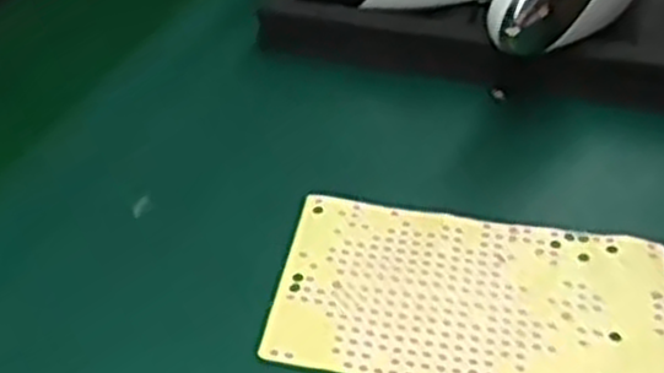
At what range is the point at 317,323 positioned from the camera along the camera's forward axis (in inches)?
18.69

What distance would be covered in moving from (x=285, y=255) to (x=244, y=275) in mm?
24

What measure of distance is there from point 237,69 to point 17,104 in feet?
0.518

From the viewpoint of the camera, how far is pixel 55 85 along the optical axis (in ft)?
2.140

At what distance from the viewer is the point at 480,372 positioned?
0.456 metres

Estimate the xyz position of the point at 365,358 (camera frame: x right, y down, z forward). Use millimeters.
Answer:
(15, 80, 460)

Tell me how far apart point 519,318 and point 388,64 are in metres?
0.207

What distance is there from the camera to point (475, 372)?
0.456 m

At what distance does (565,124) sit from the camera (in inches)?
24.21

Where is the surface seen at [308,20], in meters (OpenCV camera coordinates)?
(-0.015, -0.106, 0.623)

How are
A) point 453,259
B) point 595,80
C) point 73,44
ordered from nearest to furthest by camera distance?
1. point 453,259
2. point 595,80
3. point 73,44

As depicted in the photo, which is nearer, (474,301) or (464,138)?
(474,301)

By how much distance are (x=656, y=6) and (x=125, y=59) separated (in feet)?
1.160

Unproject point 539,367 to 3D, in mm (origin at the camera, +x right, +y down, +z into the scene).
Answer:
(94, 82, 457)

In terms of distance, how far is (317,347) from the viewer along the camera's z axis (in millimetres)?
463

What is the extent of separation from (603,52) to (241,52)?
222mm

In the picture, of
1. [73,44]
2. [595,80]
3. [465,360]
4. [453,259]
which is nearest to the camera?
[465,360]

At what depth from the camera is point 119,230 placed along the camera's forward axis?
0.523 meters

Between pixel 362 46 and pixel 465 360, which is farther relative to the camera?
pixel 362 46

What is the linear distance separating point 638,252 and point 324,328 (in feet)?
0.551

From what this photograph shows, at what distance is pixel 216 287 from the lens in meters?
0.493

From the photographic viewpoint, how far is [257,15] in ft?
2.078
